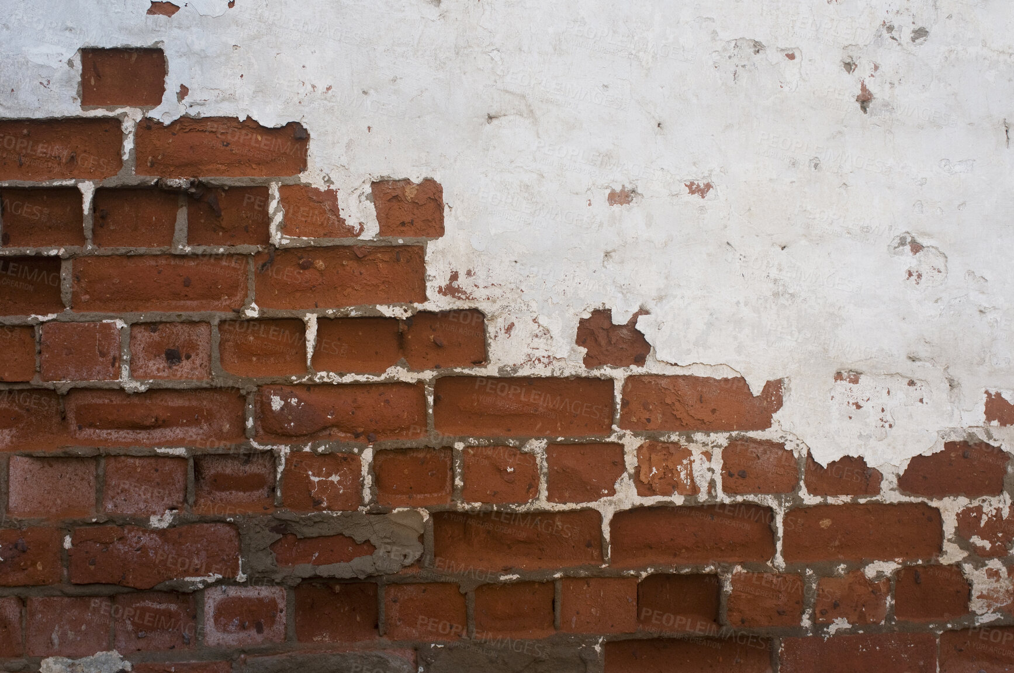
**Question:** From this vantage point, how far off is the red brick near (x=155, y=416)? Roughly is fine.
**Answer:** Approximately 4ft.

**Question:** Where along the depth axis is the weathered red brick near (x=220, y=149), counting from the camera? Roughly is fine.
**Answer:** Approximately 4ft.

